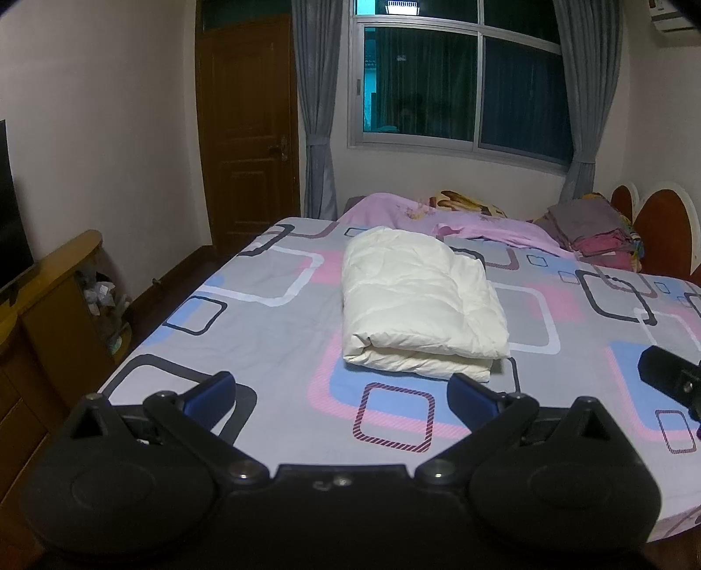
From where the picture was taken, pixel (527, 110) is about 5.5 feet away.
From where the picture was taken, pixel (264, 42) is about 5.5 feet away.
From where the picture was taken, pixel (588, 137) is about 5.1 feet away.
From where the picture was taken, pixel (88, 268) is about 3.9 feet away.
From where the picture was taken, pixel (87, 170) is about 4.3 feet away.
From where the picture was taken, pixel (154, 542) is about 0.1 feet away.
